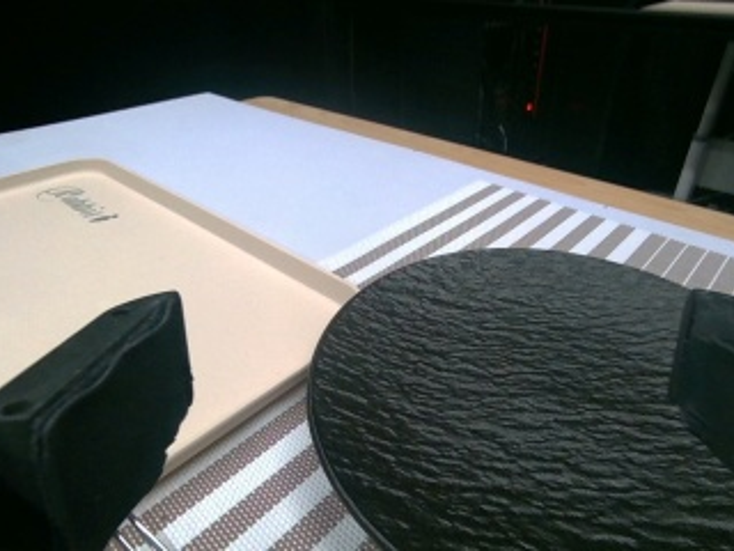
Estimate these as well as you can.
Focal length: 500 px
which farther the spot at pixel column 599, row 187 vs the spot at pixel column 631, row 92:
The spot at pixel column 631, row 92.
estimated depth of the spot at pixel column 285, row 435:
214 mm.
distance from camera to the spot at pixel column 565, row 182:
483 mm.
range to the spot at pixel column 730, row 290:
292 mm.
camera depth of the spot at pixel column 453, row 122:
1648 mm.
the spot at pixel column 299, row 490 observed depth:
192 mm.
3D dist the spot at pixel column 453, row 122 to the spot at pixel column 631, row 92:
602 mm.
